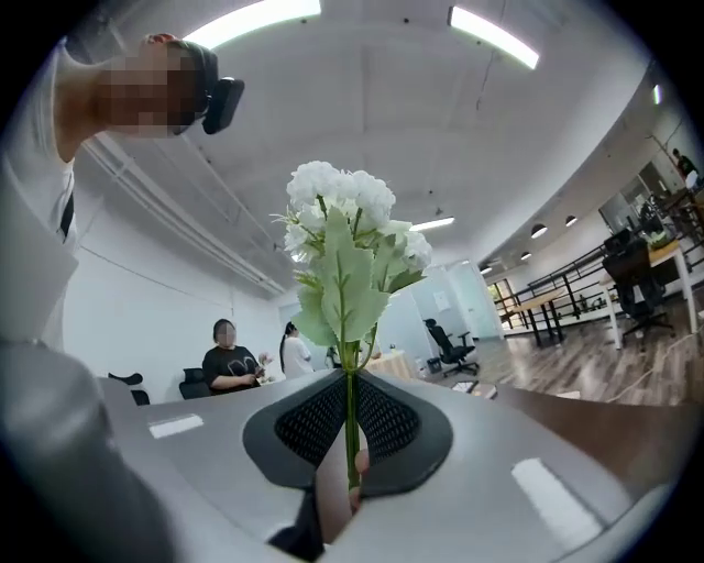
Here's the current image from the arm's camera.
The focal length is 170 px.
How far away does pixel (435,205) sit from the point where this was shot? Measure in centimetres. Somewhere near 362.1 cm.
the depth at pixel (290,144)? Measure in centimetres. The depth is 183.6 cm.
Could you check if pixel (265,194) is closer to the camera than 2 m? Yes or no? No.
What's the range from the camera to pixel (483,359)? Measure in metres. Estimated at 2.503 m.
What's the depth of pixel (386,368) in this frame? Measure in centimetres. Roughly 238.7 cm.
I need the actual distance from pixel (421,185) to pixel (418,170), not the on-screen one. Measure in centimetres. I get 40.5 cm.
